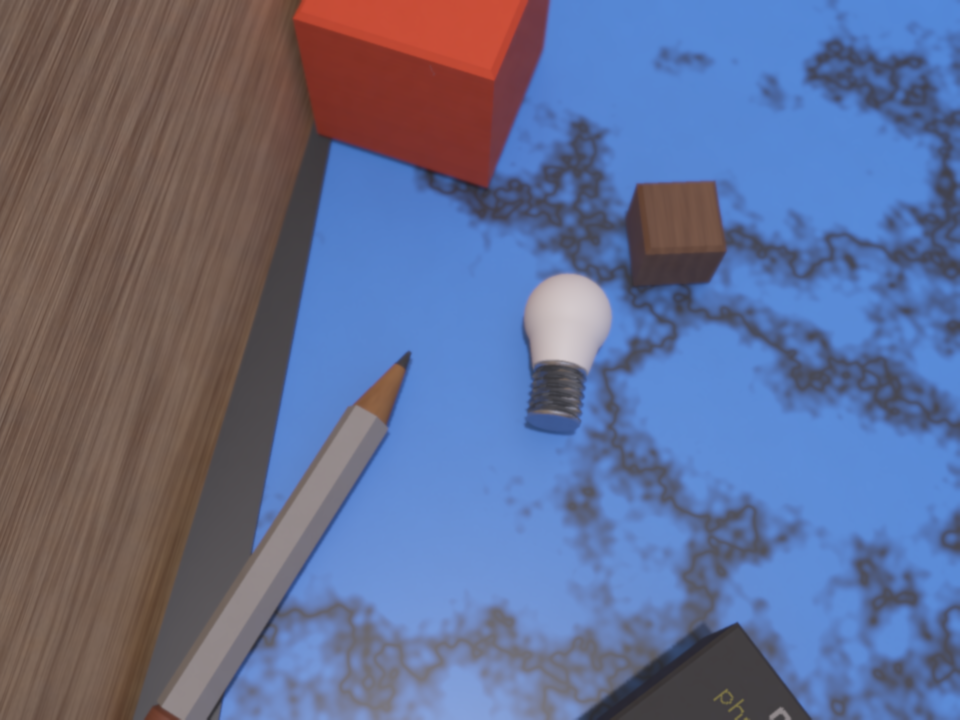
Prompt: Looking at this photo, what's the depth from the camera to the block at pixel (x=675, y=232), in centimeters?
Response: 22.1 centimetres

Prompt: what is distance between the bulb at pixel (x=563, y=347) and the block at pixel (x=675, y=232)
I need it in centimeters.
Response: 3.7 centimetres

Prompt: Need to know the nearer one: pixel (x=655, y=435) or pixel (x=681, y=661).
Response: Pixel (x=681, y=661)

